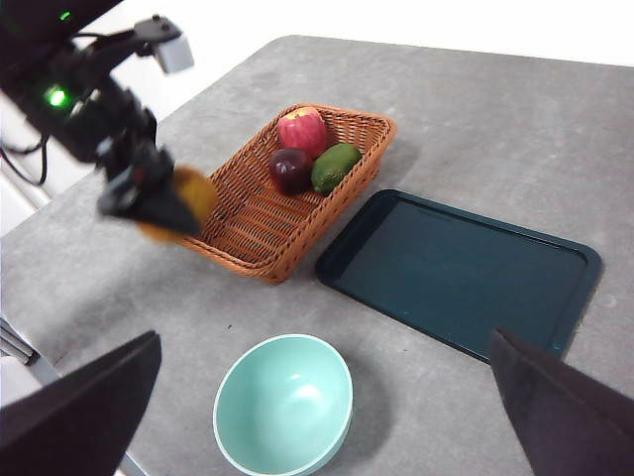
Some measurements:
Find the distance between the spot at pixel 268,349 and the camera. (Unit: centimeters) 41.1 centimeters.
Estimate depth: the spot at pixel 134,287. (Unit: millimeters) 584 millimeters.
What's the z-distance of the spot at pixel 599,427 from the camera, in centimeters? 8.0 centimeters.
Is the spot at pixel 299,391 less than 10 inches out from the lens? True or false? False.
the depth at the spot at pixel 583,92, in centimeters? 63.4 centimeters.
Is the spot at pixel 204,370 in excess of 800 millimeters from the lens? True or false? False.
